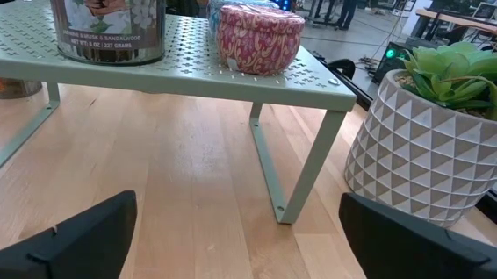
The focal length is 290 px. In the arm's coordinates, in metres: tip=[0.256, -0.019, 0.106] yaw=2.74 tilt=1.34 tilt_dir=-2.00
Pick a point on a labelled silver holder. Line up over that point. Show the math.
Labelled silver holder: pixel (108, 31)
Spot straight below the gripper: below the image
Error right in the image ≈ -0.080 m
Error up in the image ≈ 0.106 m
Image right, in the arm's axes = (cos(yaw), sin(yaw)) = (cos(2.74), sin(2.74)) = (-0.920, 0.391)
Image up, in the arm's axes = (-sin(yaw), cos(yaw)) = (-0.391, -0.920)
Move = error right · image right + error up · image up = -0.080 · (-0.920, 0.391) + 0.106 · (-0.391, -0.920) = (0.032, -0.129) m
Goal = tip + move = (0.256, -0.019) + (0.032, -0.129) = (0.288, -0.148) m
Length of the move = √(0.032² + (-0.129)²) = 0.133 m
Lined up to begin with (within 0.02 m)? 0.133 ≥ 0.02, so no
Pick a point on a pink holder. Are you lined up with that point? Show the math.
Pink holder: pixel (257, 37)
Spot straight below the gripper: below the image
Error right in the image ≈ 0.012 m
Error up in the image ≈ 0.119 m
Image right, in the arm's axes = (cos(yaw), sin(yaw)) = (cos(2.74), sin(2.74)) = (-0.920, 0.391)
Image up, in the arm's axes = (-sin(yaw), cos(yaw)) = (-0.391, -0.920)
Move = error right · image right + error up · image up = 0.012 · (-0.920, 0.391) + 0.119 · (-0.391, -0.920) = (-0.058, -0.105) m
Goal = tip + move = (0.256, -0.019) + (-0.058, -0.105) = (0.198, -0.124) m
Length of the move = √((-0.058)² + (-0.105)²) = 0.120 m
Lined up (within 0.02 m)? 0.120 ≥ 0.02, so no
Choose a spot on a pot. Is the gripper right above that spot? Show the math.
Pot: pixel (422, 145)
Spot straight below the gripper: below the image
Error right in the image ≈ 0.178 m
Error up in the image ≈ 0.134 m
Image right, in the arm's axes = (cos(yaw), sin(yaw)) = (cos(2.74), sin(2.74)) = (-0.920, 0.391)
Image up, in the arm's axes = (-sin(yaw), cos(yaw)) = (-0.391, -0.920)
Move = error right · image right + error up · image up = 0.178 · (-0.920, 0.391) + 0.134 · (-0.391, -0.920) = (-0.216, -0.054) m
Goal = tip + move = (0.256, -0.019) + (-0.216, -0.054) = (0.040, -0.073) m
Length of the move = √((-0.216)² + (-0.054)²) = 0.223 m
Lined up (within 0.02 m)? 0.223 ≥ 0.02, so no
